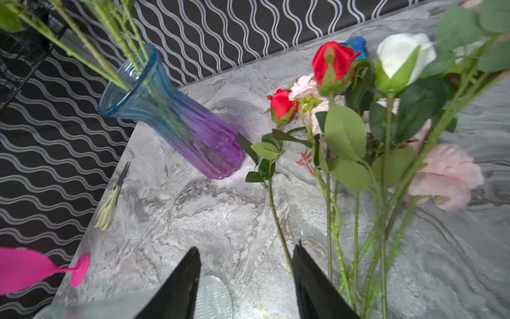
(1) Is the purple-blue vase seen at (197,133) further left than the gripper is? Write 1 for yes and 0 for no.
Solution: 1
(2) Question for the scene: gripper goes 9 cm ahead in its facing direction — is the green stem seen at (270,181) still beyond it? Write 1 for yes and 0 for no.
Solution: 1
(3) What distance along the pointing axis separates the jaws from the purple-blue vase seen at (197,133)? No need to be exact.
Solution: 20 cm
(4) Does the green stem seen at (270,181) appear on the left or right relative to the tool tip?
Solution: Right
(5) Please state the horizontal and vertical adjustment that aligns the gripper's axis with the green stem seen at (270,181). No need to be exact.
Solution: Right: 4 cm / down: 9 cm
